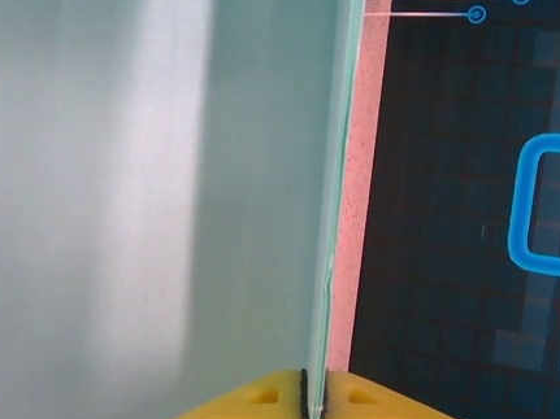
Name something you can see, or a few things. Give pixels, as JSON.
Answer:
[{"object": "paper box", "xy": [85, 153]}]

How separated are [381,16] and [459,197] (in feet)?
0.64

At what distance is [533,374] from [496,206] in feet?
0.55

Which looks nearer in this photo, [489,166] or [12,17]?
[12,17]

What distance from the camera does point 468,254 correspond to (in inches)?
19.57

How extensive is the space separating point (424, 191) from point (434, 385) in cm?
20.0

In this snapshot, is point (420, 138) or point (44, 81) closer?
point (44, 81)

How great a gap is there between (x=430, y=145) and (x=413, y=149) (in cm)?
1.7

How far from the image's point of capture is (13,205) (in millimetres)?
117

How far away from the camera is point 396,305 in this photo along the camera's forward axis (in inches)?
20.67

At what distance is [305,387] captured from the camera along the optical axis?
0.266 ft

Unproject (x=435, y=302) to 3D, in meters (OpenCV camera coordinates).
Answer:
(0.159, 0.095, 0.510)

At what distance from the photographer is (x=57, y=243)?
0.12 meters

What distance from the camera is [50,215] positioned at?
119mm

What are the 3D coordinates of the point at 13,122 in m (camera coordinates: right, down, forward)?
(-0.058, -0.019, 0.114)

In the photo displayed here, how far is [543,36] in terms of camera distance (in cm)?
46.5

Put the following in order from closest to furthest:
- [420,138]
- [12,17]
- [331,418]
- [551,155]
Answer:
[331,418] < [12,17] < [551,155] < [420,138]

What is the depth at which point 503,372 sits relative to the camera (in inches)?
19.20
